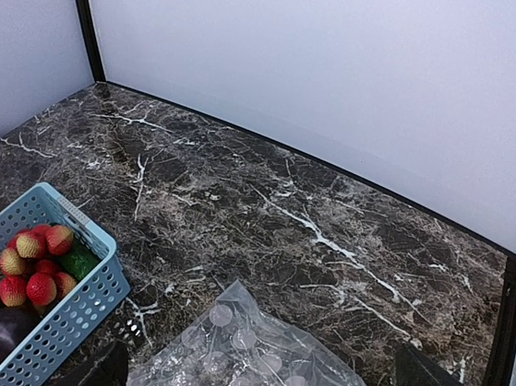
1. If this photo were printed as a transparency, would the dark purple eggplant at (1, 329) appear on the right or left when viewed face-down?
right
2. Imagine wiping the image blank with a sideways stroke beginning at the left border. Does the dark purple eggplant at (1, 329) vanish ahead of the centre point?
yes
